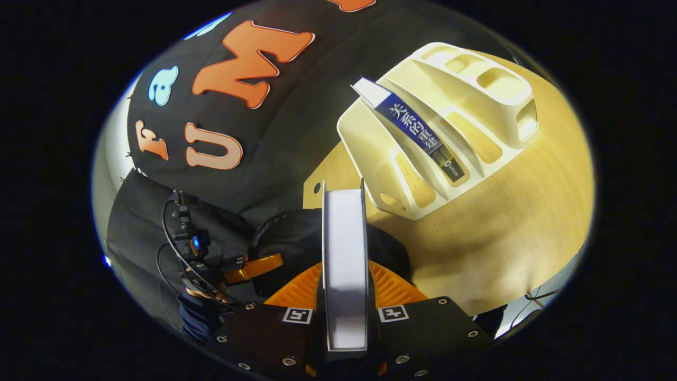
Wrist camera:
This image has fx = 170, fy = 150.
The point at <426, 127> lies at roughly 6.5 in from the camera.
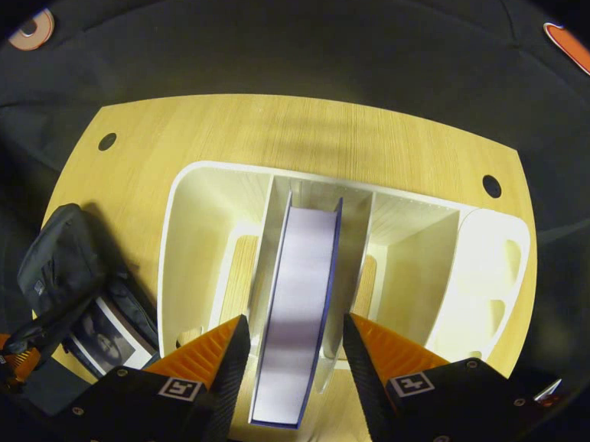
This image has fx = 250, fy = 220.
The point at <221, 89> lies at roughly 15.5 in from the camera.
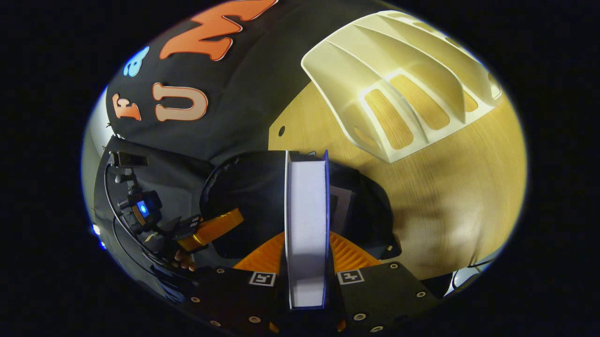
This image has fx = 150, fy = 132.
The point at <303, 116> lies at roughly 20.4 in from the camera.
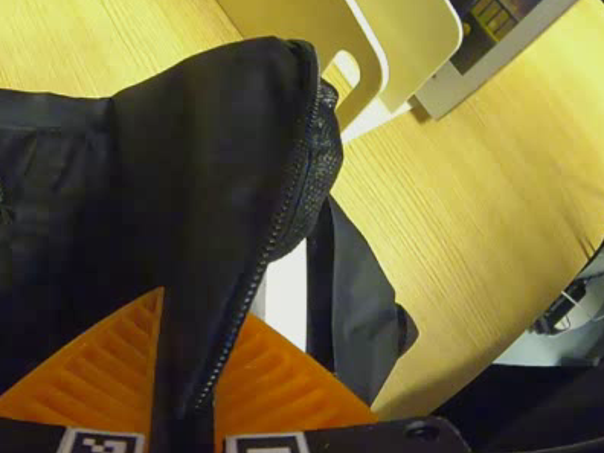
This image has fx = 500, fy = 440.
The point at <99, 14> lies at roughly 14.9 in from the camera.
